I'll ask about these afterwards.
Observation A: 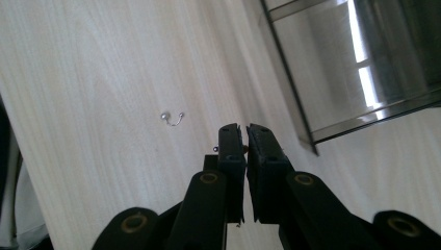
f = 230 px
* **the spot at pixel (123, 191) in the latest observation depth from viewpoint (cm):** 16.6
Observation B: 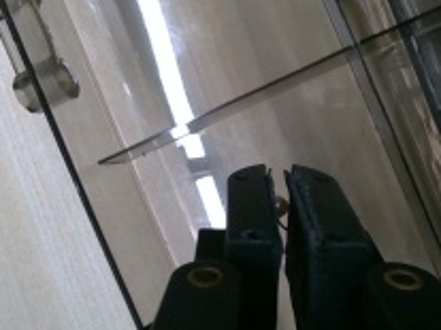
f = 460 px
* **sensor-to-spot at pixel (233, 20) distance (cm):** 15.1
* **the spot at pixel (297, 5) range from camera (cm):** 14.8
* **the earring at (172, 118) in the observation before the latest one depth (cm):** 16.5
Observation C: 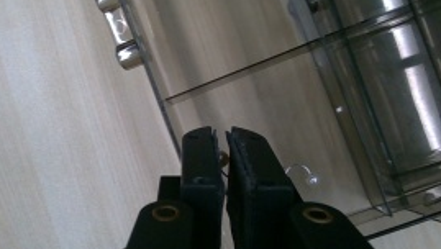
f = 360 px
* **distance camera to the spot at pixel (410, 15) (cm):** 19.8
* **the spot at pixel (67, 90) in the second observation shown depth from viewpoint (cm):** 11.5
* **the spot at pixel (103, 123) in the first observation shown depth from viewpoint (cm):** 16.4
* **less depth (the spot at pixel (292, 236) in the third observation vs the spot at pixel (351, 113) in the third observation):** spot at pixel (292, 236) in the third observation
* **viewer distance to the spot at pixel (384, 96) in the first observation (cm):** 16.8
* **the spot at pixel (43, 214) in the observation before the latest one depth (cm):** 15.9
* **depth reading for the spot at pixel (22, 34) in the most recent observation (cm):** 18.0
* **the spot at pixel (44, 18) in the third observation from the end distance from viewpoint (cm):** 16.1
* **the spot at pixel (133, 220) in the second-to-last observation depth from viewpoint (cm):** 15.7
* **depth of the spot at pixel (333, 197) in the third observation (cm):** 19.1
